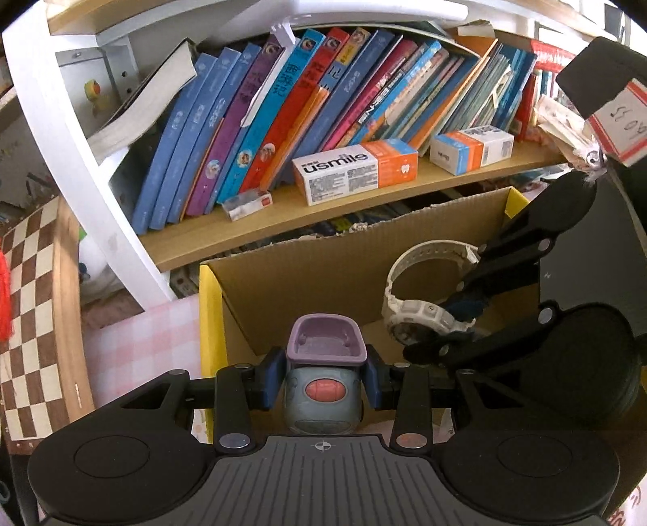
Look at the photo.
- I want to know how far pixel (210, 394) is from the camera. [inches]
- about 3.5in
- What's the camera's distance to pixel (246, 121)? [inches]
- about 11.6in
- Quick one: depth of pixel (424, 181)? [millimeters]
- about 357mm
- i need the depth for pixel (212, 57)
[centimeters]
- about 23.9cm
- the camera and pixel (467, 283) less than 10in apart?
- yes
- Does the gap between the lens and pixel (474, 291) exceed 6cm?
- yes
